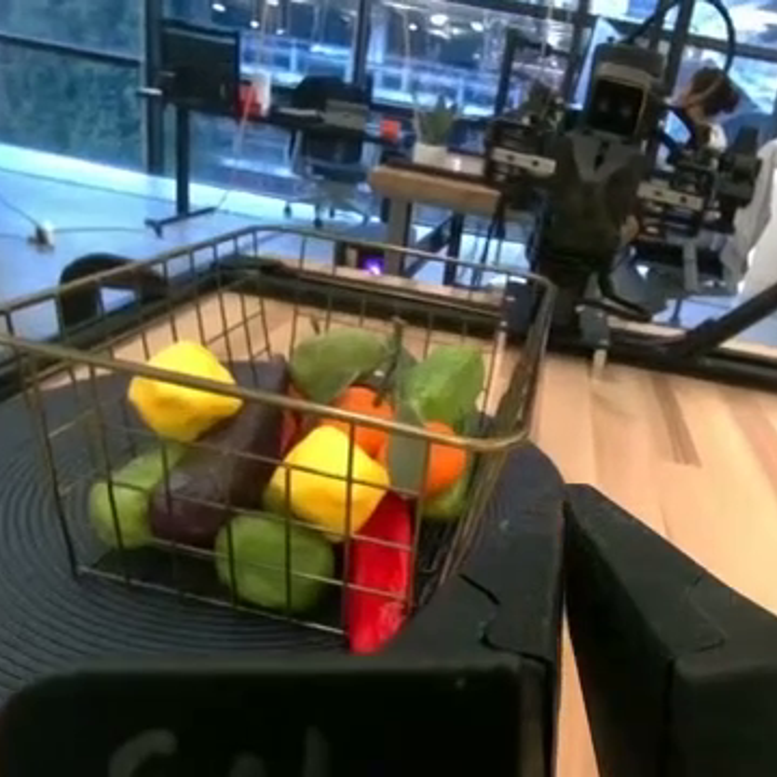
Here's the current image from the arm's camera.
The estimated width of the produce at 251,547 is 54 mm.
The red pepper at 380,564 is at a depth of 314 mm.
